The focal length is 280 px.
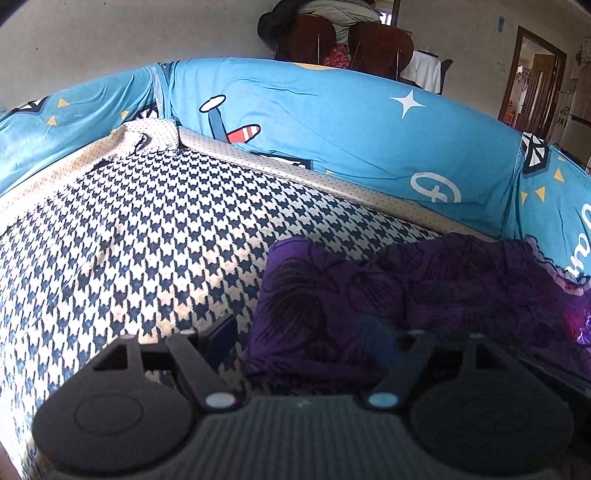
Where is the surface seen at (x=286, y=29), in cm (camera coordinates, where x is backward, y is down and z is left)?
(-112.4, -122.8, 8.0)

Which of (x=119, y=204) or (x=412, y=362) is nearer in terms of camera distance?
(x=412, y=362)

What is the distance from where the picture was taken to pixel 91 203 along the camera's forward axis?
0.296 metres

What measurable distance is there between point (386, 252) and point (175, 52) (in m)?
1.202

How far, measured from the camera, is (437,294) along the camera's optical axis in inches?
8.88

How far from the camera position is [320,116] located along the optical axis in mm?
383

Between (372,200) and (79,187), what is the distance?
453 millimetres

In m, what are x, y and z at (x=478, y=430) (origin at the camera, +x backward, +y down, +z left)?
(-0.042, 0.039, -0.039)

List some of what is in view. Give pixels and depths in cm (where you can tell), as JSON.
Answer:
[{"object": "blue cartoon-print cover", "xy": [332, 133], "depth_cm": 38.5}, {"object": "dark purple garment", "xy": [425, 288], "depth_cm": 23.1}, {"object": "doorway", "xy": [536, 81]}, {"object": "houndstooth sofa seat", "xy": [148, 240], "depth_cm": 26.9}]

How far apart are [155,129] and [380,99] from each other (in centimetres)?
41.9

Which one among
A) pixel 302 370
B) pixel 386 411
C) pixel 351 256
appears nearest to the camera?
pixel 386 411

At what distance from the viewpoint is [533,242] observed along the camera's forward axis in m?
0.281

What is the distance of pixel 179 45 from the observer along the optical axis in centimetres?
82.9

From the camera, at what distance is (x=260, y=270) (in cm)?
26.5

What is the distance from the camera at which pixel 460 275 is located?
0.250m

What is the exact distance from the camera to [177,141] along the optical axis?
0.438m

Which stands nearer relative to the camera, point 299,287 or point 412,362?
point 412,362

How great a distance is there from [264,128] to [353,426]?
460mm
